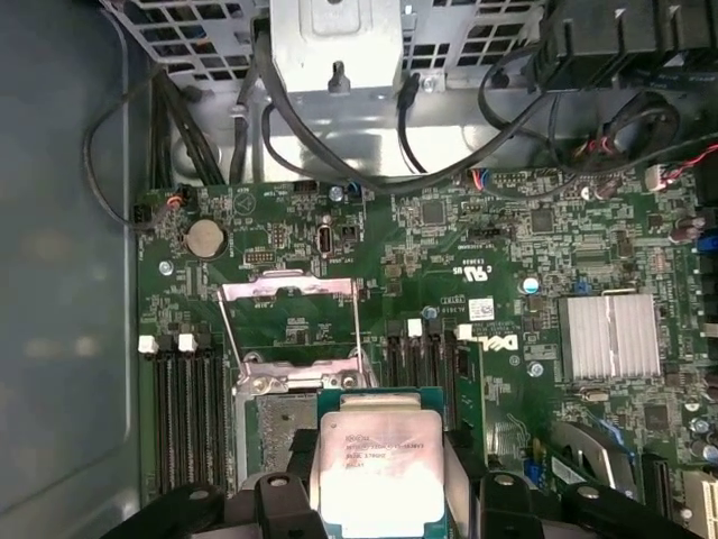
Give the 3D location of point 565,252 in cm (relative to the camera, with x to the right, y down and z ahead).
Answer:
(11.2, -1.2, 23.6)

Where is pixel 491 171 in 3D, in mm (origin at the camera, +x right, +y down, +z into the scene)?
(74, -57, 244)

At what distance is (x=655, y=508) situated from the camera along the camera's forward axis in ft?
0.72

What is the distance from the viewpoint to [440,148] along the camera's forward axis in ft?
0.84

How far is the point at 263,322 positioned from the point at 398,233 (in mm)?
87

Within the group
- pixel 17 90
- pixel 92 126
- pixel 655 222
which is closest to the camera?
pixel 17 90

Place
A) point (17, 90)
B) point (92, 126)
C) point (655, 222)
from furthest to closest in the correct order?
point (655, 222), point (92, 126), point (17, 90)

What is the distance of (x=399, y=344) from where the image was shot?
0.23 metres

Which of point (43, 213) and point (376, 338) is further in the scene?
point (376, 338)

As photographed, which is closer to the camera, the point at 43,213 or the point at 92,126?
the point at 43,213

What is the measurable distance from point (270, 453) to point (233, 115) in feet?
0.62

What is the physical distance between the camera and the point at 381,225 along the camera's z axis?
24.0cm

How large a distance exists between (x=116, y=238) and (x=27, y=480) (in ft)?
0.38

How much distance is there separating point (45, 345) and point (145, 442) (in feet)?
0.28

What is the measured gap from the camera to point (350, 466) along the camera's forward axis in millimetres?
148

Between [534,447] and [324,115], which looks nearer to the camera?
[534,447]

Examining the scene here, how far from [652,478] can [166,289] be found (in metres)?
0.27

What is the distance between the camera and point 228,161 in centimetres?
26.3

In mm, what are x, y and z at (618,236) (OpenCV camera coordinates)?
(139, -20, 235)

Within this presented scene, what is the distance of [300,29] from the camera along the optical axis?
0.536ft

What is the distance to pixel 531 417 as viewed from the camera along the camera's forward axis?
9.08 inches

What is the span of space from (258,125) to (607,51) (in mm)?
179

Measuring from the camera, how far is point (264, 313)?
0.24 metres
